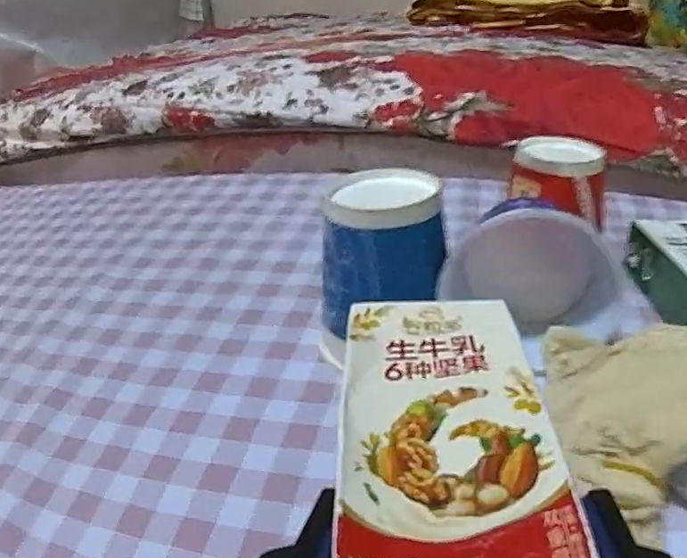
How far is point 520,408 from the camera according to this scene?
4.78 inches

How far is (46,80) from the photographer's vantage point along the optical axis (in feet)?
3.00

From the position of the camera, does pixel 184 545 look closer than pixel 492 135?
Yes

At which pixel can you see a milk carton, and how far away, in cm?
[457, 459], 11.1 cm

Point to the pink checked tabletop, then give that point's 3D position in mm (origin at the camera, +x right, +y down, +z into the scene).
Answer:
[32,380], at (-188, 50, 283)

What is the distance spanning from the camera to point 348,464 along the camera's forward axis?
0.372 feet

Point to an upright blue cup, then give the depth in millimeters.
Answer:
(378, 256), 233 millimeters

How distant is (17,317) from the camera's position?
0.35 meters

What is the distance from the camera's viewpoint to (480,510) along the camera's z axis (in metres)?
0.10

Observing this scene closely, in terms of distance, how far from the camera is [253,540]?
0.609 feet

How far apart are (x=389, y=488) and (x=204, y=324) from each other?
0.23 meters

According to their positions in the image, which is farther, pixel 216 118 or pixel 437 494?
pixel 216 118

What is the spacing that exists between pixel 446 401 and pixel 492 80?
1.514 feet

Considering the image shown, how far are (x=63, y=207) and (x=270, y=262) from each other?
0.30 meters

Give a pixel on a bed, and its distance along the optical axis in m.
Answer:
[478,93], 0.500 m

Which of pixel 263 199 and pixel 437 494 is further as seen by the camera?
pixel 263 199

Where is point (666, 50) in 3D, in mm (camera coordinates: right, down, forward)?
(668, -539, 978)

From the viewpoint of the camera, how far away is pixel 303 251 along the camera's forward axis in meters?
0.38

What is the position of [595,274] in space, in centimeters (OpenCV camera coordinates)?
(11.0, -0.4, 22.3)

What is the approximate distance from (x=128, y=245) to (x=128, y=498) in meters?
0.26

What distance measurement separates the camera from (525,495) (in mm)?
98
